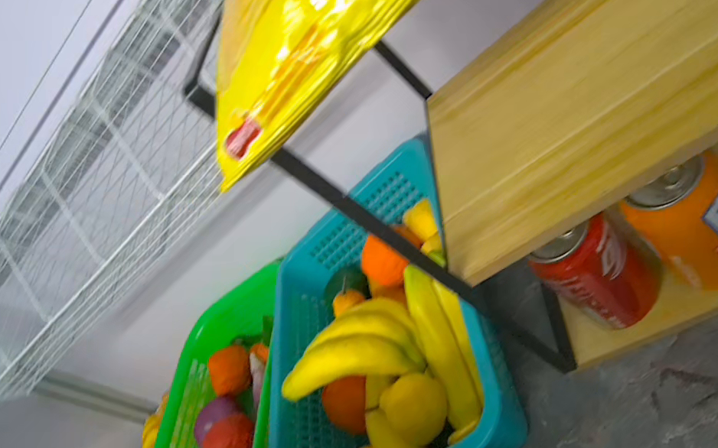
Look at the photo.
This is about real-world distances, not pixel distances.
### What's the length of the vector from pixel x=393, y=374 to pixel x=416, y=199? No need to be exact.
22 centimeters

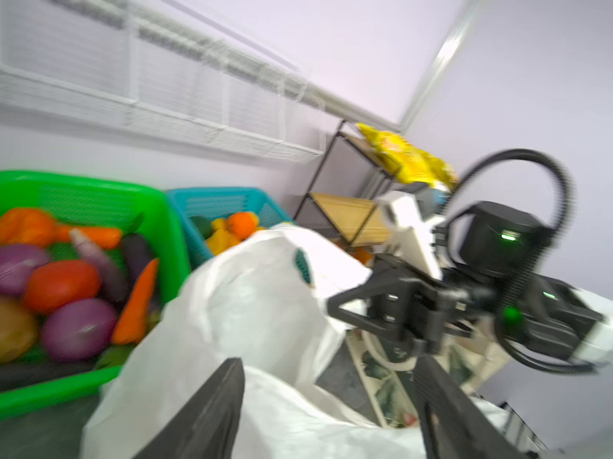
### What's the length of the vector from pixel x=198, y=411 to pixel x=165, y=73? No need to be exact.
55 centimeters

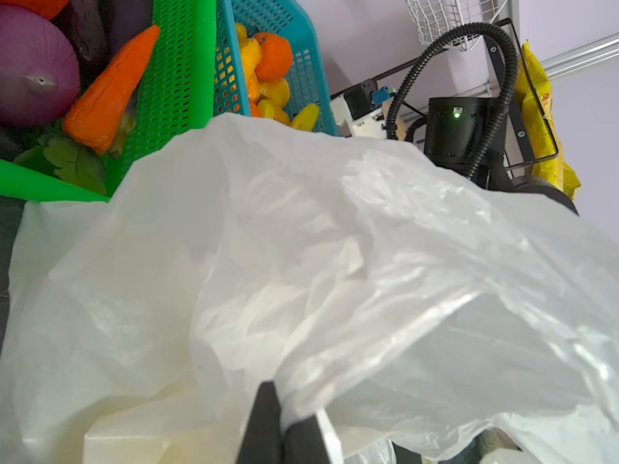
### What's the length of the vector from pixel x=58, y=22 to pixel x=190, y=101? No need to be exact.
12 centimeters

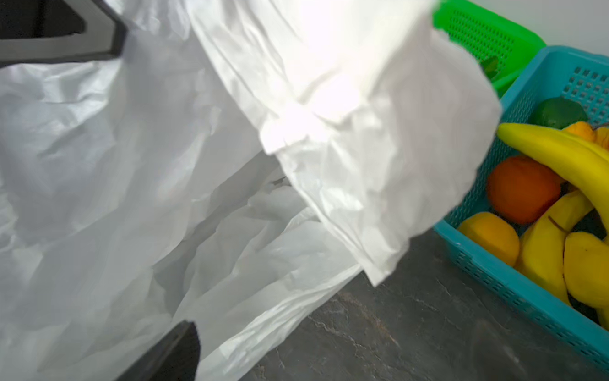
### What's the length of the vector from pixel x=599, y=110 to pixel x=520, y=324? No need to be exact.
31 centimeters

